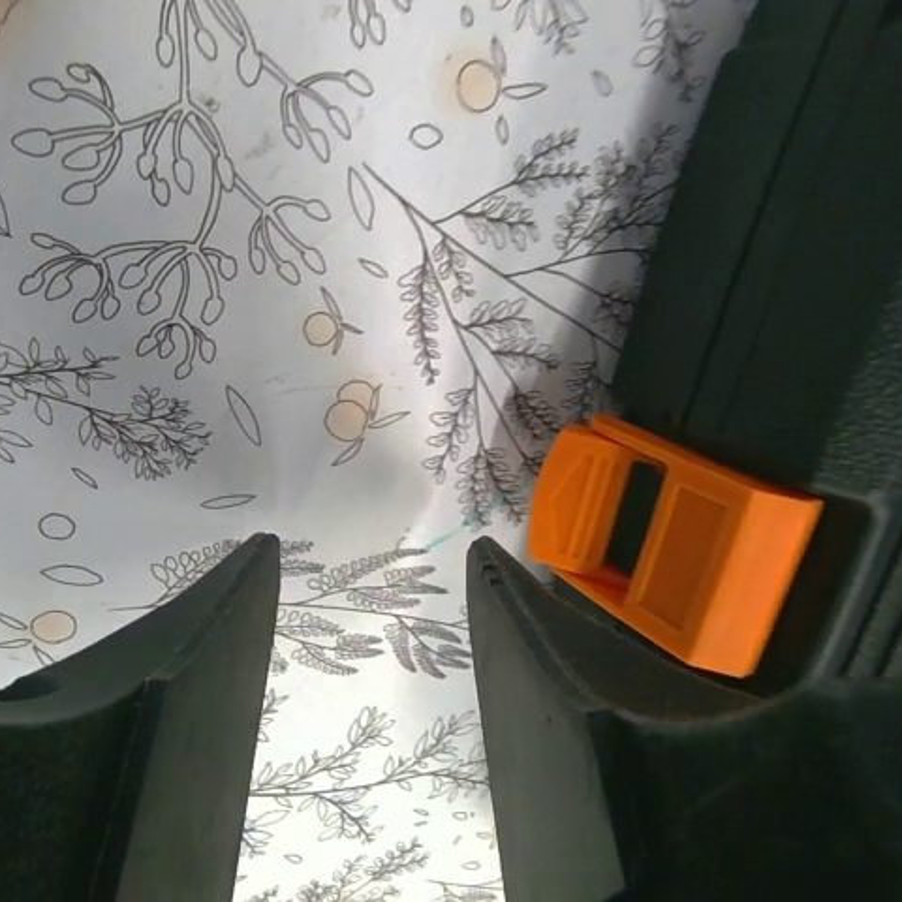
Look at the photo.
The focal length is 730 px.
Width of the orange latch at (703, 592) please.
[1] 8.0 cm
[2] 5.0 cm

2

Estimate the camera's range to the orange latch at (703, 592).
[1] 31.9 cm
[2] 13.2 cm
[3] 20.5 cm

2

